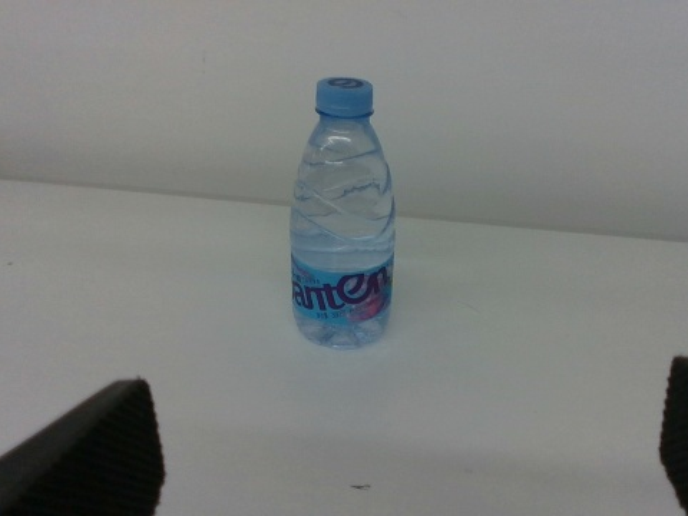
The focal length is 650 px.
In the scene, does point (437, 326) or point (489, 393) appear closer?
point (489, 393)

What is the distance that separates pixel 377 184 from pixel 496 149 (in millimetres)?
272

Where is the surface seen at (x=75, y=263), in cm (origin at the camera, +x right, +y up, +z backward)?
(-19.9, -0.4, -49.4)

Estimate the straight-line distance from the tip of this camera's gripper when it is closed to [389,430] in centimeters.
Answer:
24.1

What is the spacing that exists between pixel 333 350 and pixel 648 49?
0.38 metres

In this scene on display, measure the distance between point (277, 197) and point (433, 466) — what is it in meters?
0.38

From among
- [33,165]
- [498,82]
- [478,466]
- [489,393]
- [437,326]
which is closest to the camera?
[478,466]

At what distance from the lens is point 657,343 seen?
0.43 metres

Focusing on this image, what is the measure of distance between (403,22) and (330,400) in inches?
13.38

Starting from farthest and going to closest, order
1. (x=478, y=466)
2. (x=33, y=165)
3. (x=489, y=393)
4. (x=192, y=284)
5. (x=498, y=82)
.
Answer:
(x=33, y=165)
(x=498, y=82)
(x=192, y=284)
(x=489, y=393)
(x=478, y=466)

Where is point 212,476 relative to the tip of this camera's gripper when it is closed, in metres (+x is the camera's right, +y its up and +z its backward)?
(-0.077, -0.074, -0.202)

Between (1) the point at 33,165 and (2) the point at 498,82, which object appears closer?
(2) the point at 498,82

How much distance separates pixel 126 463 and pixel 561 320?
15.34 inches

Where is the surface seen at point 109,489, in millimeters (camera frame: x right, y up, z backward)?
(-37, -37, -106)

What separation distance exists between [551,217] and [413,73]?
0.19 m

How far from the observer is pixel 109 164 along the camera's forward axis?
65.1cm

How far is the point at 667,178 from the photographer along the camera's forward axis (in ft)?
1.94

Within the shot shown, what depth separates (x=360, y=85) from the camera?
0.35 metres

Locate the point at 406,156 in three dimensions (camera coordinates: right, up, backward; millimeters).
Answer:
(59, 96, -610)

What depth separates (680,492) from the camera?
11.3cm

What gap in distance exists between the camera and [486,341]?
0.43m

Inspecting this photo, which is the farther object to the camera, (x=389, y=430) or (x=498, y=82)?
(x=498, y=82)

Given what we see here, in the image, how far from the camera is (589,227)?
62.4 cm

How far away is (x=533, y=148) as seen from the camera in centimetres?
59.2

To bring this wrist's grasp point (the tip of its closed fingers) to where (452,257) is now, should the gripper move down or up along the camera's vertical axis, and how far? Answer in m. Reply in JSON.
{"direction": "up", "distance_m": 0.033}

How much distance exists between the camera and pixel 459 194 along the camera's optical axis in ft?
2.04

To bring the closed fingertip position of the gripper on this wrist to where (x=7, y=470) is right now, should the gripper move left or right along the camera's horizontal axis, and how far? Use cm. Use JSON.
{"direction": "left", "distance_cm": 5.9}
